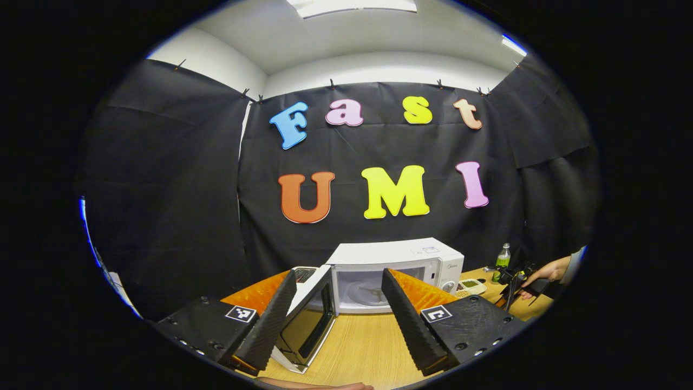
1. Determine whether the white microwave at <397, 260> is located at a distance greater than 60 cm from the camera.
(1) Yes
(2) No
2
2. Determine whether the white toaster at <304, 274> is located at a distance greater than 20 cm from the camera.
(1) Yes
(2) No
1
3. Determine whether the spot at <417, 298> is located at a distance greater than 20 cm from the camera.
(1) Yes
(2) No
2
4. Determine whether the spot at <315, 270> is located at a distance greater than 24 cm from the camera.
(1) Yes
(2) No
1
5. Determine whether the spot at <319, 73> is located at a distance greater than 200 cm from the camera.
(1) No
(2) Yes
1
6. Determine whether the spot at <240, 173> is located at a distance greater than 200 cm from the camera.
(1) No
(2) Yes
1
